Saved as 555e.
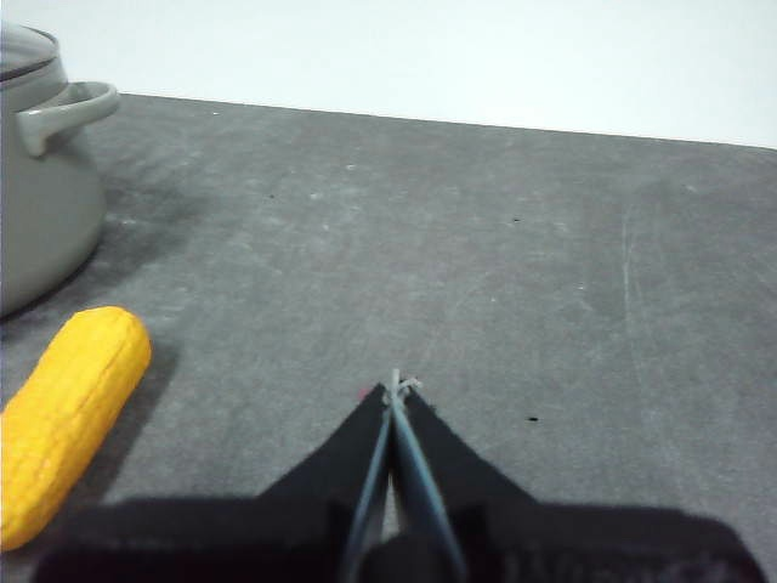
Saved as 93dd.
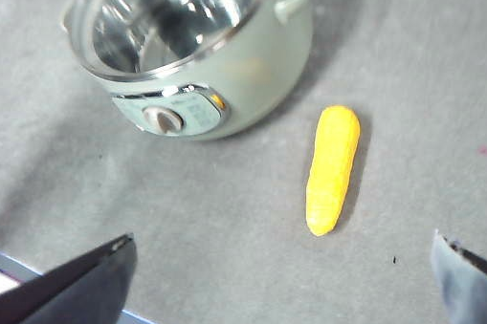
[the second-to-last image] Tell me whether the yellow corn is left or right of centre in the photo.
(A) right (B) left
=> B
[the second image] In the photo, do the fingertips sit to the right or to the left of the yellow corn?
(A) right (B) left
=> B
